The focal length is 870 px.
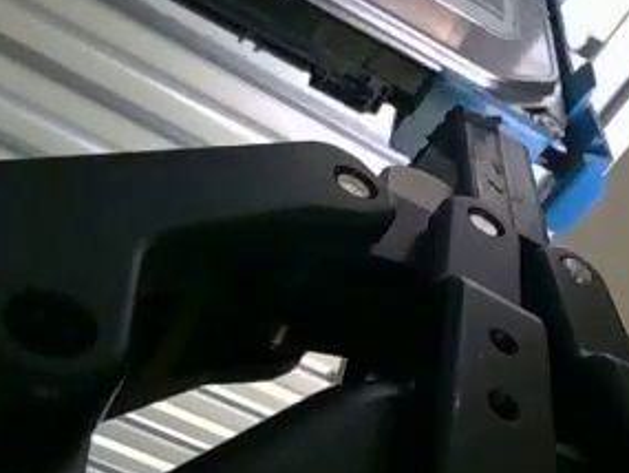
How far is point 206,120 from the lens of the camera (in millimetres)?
357

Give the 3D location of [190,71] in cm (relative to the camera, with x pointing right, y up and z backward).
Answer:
(-4.7, 6.4, -34.5)

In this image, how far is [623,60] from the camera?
32.0cm

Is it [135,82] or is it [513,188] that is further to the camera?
[135,82]

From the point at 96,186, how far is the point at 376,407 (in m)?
0.034

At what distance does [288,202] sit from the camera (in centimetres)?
9.6

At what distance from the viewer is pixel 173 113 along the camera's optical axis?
14.03 inches

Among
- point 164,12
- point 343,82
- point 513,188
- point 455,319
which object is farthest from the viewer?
point 164,12

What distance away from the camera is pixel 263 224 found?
93 millimetres

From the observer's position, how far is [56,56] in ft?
1.141

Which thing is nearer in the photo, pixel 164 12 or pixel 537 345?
pixel 537 345

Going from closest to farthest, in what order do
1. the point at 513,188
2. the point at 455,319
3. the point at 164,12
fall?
1. the point at 455,319
2. the point at 513,188
3. the point at 164,12

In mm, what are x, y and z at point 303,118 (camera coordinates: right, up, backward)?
(-4, 47, -351)

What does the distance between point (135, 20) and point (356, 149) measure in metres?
0.097

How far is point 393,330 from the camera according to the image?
104 mm

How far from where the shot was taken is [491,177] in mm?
132

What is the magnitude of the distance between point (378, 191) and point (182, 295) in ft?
0.097

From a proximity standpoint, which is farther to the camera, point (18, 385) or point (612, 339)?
point (612, 339)

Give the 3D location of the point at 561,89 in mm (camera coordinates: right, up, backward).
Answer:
(55, 33, -187)

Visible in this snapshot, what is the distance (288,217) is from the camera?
9.5cm

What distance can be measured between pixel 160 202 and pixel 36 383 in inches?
1.05

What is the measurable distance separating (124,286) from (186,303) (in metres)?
0.016

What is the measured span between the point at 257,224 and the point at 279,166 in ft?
0.039
